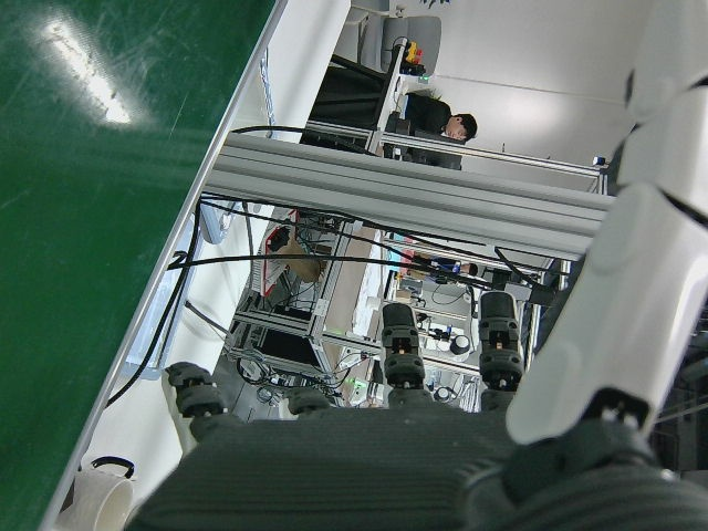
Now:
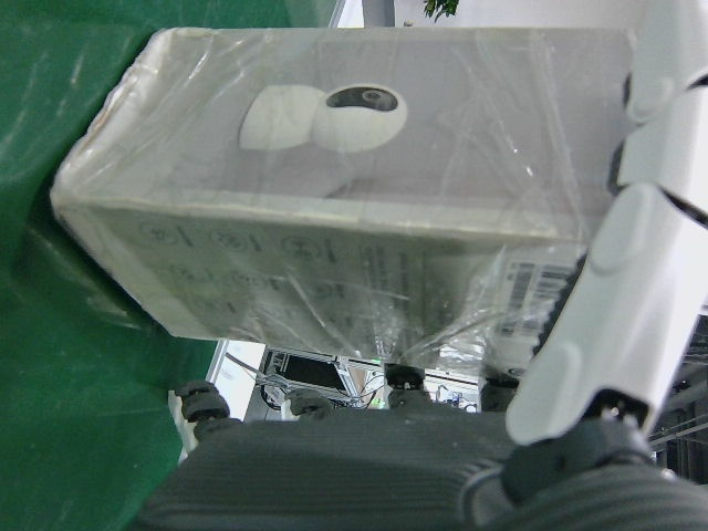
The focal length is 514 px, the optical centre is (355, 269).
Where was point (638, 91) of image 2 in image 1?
moved
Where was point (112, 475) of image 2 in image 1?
[53, 335]
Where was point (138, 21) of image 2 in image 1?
out of view
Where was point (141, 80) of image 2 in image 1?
out of view
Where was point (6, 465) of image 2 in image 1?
out of view
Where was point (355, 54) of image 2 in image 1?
out of view
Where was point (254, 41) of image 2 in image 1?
out of view
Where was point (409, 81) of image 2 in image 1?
out of view
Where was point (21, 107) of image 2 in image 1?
out of view
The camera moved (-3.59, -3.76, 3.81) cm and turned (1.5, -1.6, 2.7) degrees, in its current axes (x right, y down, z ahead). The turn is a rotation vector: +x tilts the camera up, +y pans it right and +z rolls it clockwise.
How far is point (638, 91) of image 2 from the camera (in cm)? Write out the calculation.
In image 1: it moved, so can't triangulate
Depth ≈ 9.9 cm
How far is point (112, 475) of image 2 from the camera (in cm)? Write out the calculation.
In image 1: (53, 335)
Lens distortion: small
Without the rotation = (53, 335) rotated by (-1.5, 1.6, -2.7) degrees = (75, 361)
Shift in y = 361 − 475 = -114 px
Pixels from centre = 361 − 269 = 92 px
Depth = (focal length × move down − pixels from centre × move ahead) / shift = (514 × (-3.76) − 92 × 3.81) / (-114) = (-1932.64 − 350.52) / (-114) = -2283.16 / (-114) = 20.0 cm
